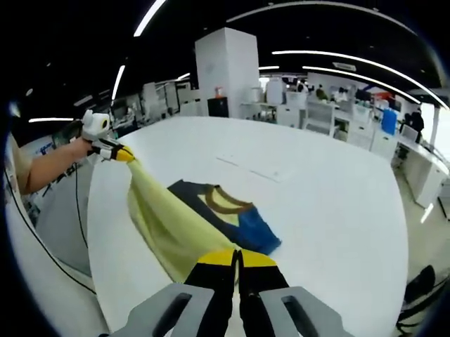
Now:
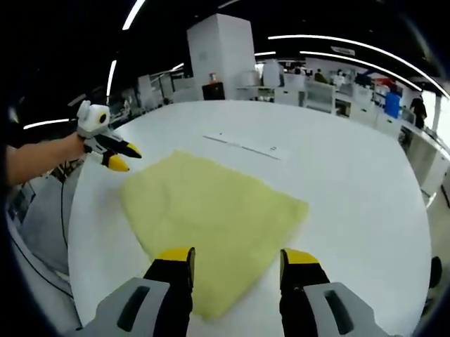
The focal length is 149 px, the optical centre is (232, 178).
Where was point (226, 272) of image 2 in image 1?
hidden
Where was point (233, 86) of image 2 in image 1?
[237, 101]
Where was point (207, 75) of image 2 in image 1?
[212, 89]
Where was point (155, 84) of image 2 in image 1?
[159, 92]
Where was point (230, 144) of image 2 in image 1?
[238, 166]
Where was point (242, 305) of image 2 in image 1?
hidden
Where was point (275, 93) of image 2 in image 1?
[278, 110]
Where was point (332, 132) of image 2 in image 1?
[325, 156]
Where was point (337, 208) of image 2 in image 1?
[321, 221]
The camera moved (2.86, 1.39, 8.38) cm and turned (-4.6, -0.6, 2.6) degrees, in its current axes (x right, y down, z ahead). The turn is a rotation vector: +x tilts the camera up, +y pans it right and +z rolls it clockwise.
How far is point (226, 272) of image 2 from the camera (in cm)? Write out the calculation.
Match in image 1: hidden, so can't triangulate
Depth by eye ~ 14.5 cm
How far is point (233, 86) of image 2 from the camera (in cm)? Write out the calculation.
Match in image 1: (237, 101)
Lens distortion: too large to triangulate
Depth by eye ~ 245.5 cm
